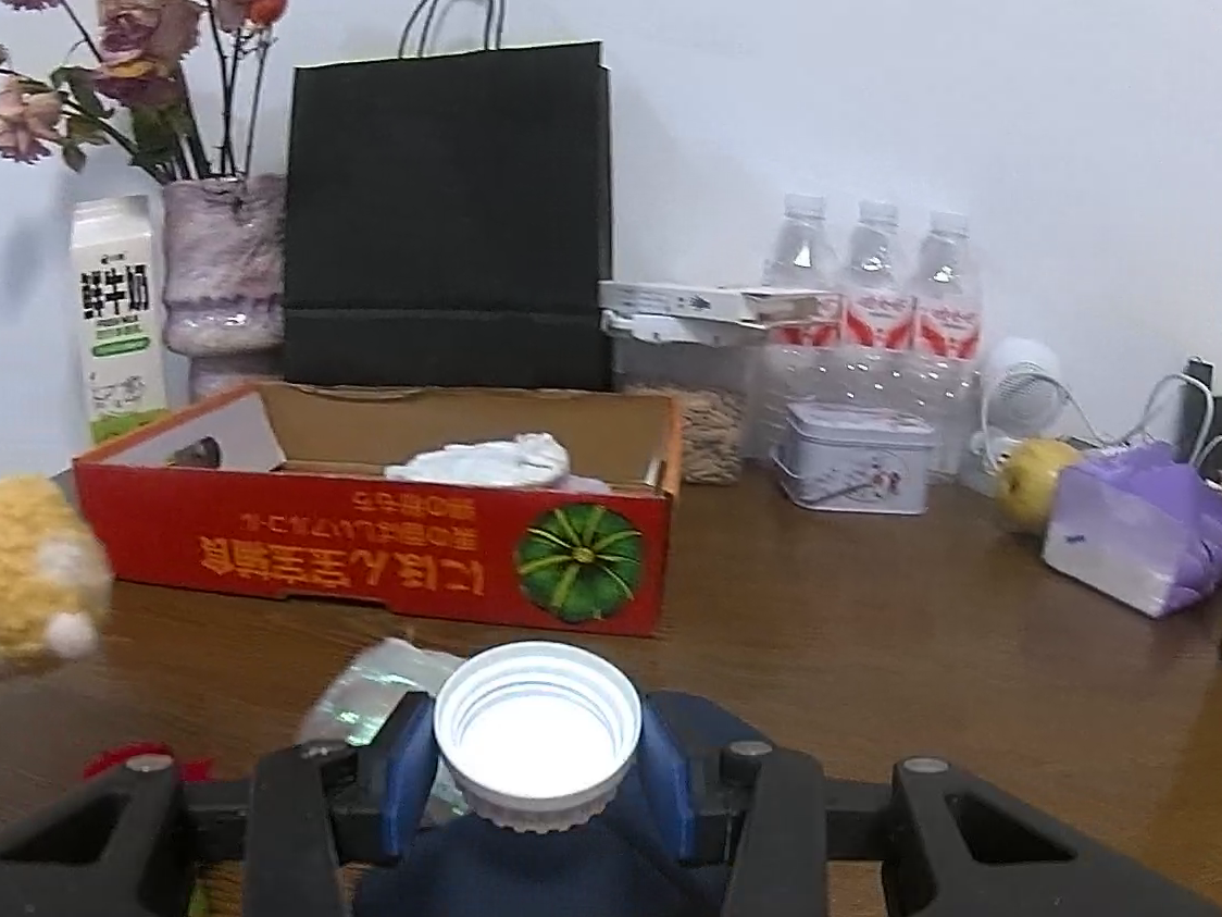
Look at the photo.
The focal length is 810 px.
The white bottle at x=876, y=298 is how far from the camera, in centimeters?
Approximately 58.1cm.
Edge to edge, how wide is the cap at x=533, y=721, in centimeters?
Approximately 3.2cm.
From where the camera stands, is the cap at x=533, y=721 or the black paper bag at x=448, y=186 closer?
The cap.
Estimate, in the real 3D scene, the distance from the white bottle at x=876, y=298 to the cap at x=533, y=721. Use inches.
Approximately 22.2in.
